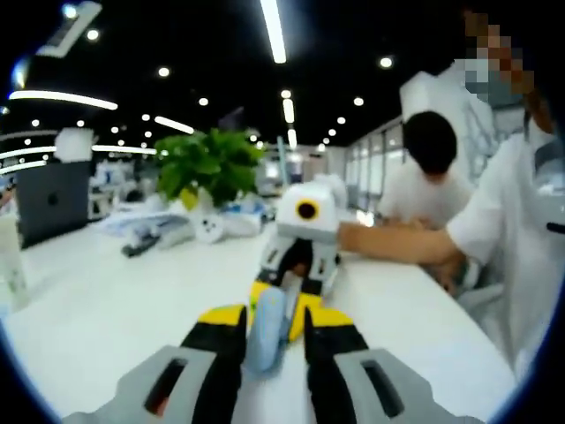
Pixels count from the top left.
> Is point <379, 169> nearer the camera than point <174, 277>, or is it the reverse?
Point <174, 277>.
> Please identify which of point <230, 133> and point <138, 226> is nearest the camera.
Point <138, 226>.
> For this image, determine the depth of point <282, 82>.
2.962 m.
